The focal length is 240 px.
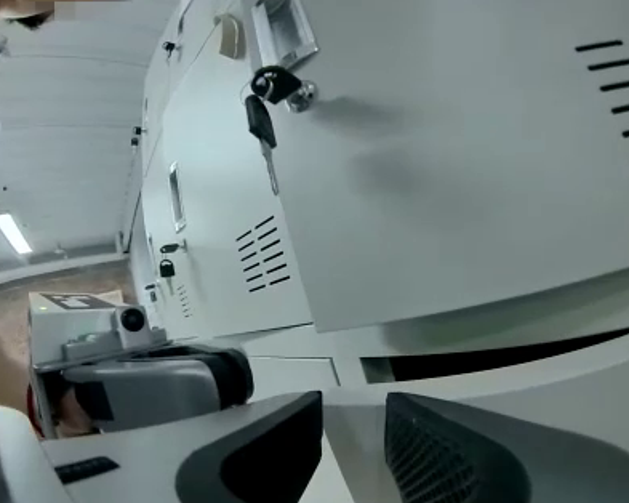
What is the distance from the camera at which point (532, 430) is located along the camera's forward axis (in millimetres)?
42

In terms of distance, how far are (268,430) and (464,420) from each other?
0.210 ft

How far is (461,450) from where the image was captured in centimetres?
4.6

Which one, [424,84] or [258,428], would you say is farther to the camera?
[424,84]

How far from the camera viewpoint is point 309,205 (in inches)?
5.26

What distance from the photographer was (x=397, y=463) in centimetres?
7.9

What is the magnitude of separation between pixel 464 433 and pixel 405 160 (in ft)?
0.347

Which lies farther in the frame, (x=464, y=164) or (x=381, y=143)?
(x=381, y=143)

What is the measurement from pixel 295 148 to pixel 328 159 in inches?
1.05

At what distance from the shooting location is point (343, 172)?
0.118 metres

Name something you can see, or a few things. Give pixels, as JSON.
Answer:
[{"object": "keyed door", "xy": [490, 98]}]

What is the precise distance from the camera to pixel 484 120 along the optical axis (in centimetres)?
7.4

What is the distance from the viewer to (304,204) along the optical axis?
0.445 feet

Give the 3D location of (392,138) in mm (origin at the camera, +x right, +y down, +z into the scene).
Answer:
(34, -52, 100)

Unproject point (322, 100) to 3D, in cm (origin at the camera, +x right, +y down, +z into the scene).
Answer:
(0.2, -8.3, 12.3)

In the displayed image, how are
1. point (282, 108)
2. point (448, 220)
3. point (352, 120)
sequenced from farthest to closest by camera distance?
point (282, 108)
point (352, 120)
point (448, 220)

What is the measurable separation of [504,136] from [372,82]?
68 mm

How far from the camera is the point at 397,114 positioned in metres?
0.097
